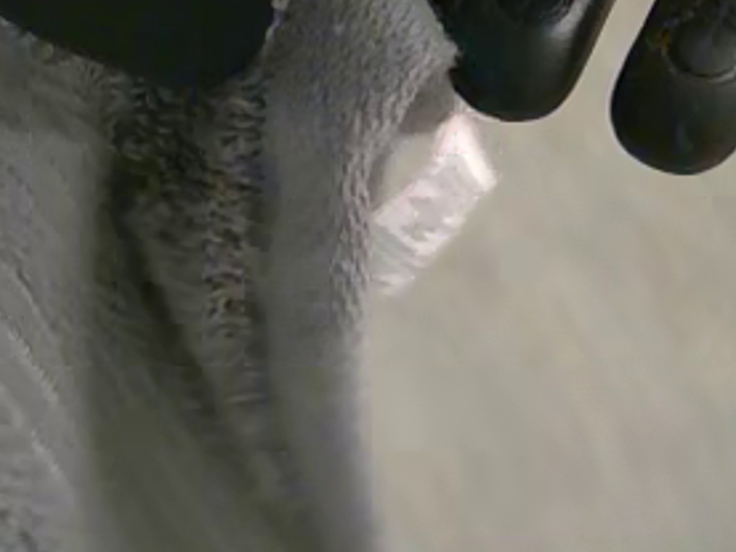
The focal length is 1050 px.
<question>How far off is pixel column 575, row 476 from whoever took this picture?
Options: 24.4in | 17.3in</question>
<answer>24.4in</answer>
<question>Estimate how far from the lens pixel column 391, row 505 is.
Options: 123.8in | 73.3in | 25.7in | 43.4in</question>
<answer>25.7in</answer>
<question>camera to pixel column 583, row 521 distance pls
Options: 14.1in | 24.0in</question>
<answer>24.0in</answer>
<question>Is pixel column 429, row 370 or pixel column 734, row 524 the nearer one?
Options: pixel column 429, row 370 | pixel column 734, row 524</question>
<answer>pixel column 734, row 524</answer>
<question>How far are pixel column 575, row 476 and pixel column 447, row 417 from each other?
Options: 5.1in | 7.6in | 2.2in | 3.4in</question>
<answer>3.4in</answer>
